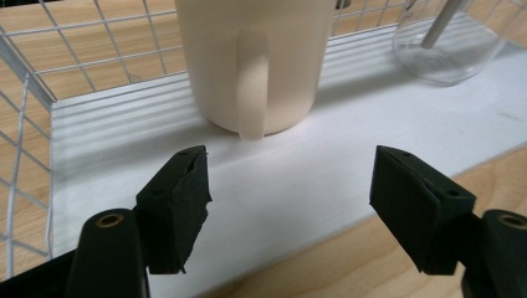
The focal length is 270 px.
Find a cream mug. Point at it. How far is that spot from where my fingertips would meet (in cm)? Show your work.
Where the fingertips would meet: at (286, 167), depth ~ 11.4 cm
Cream mug: at (255, 40), depth ~ 10.0 cm
Ahead = object depth - fingertip depth = 10.0 - 11.4 = -1.4 cm
Right of the fingertips ~ -1.3 cm
Down from the fingertips ~ -4.8 cm
Straight-line distance = sqrt(ahead**2 + right**2 + down**2) = sqrt((-1.4)**2 + (-1.3)**2 + (-4.8)**2) = 5.2 cm
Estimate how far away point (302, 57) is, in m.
0.13
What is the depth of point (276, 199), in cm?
15.0
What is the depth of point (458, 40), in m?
0.18
